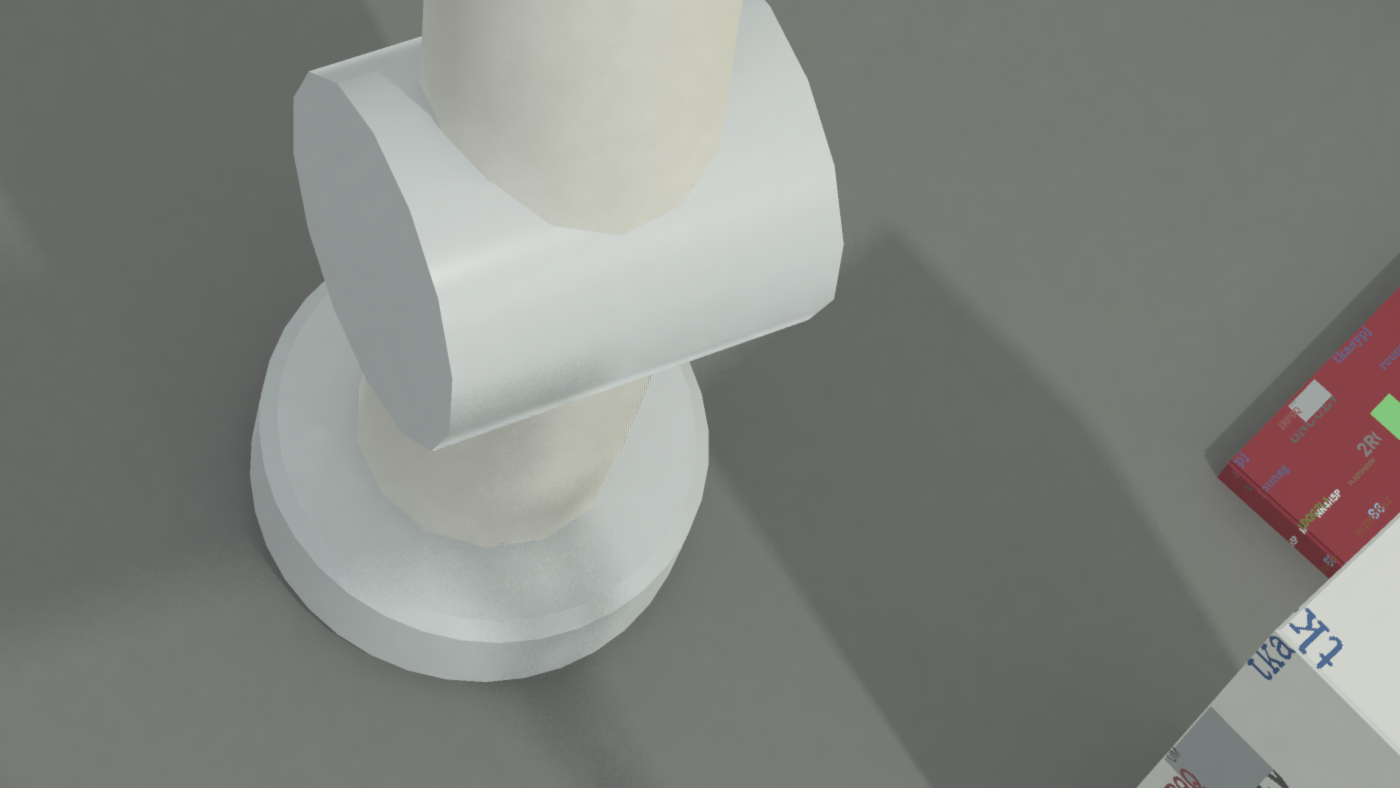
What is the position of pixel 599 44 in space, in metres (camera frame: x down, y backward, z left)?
(-0.068, -0.764, 0.019)

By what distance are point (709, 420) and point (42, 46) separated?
7.79 inches

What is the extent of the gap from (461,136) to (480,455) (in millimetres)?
120

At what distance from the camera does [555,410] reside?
878 mm

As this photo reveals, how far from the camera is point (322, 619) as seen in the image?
3.166 ft

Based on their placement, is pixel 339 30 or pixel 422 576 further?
pixel 339 30

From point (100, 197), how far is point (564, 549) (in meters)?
0.158

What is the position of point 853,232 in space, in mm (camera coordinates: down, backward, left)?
(-43, -1042, -41)

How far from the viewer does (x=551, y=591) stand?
3.104 ft

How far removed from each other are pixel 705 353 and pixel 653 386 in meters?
0.114

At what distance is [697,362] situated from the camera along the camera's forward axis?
3.340 ft

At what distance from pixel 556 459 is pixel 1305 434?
0.750 ft

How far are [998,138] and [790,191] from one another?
0.244 meters

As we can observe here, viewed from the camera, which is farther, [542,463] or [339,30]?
[339,30]

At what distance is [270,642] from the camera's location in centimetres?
96.5

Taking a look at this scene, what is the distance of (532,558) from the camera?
0.949m

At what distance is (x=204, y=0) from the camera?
103.5 cm

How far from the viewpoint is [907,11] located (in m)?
1.074

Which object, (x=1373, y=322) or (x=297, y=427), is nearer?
(x=297, y=427)

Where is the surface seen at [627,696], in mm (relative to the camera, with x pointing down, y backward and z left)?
(75, -976, 18)

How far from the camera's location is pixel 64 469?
3.194 feet
